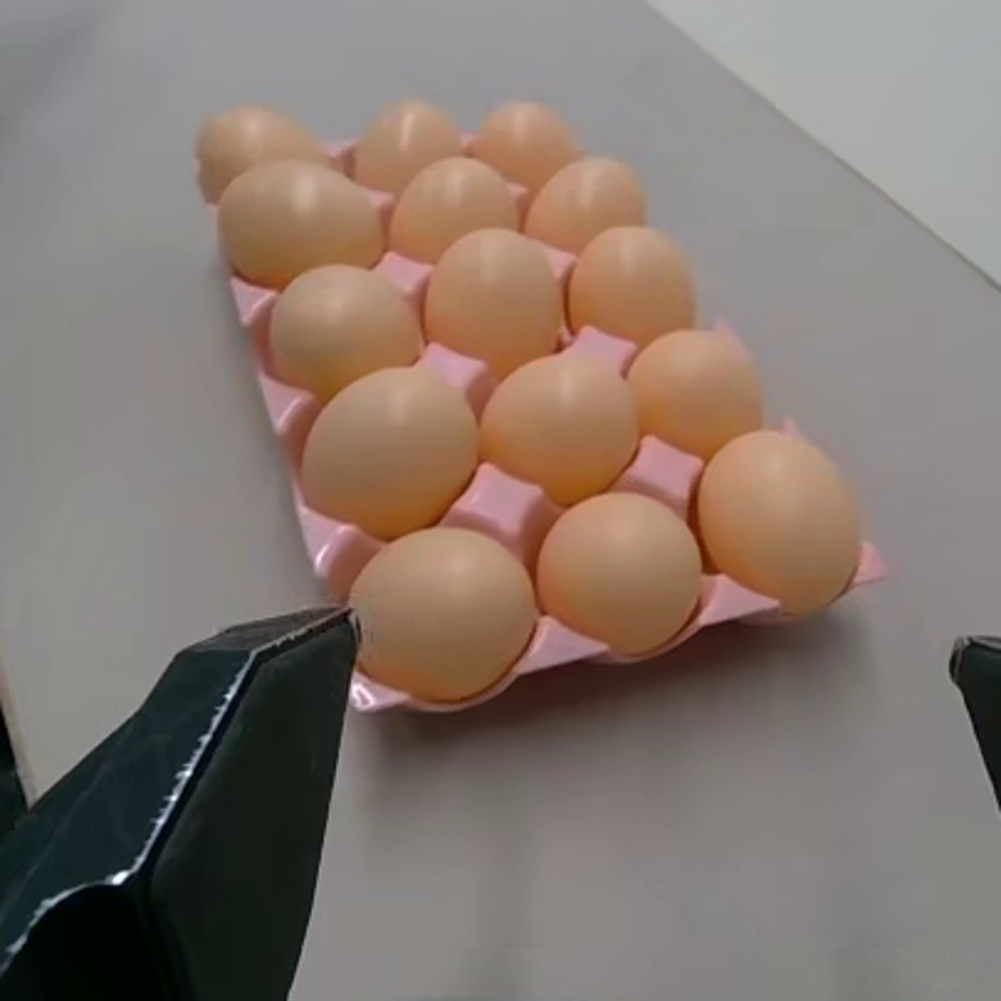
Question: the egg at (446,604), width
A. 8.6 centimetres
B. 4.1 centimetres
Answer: B

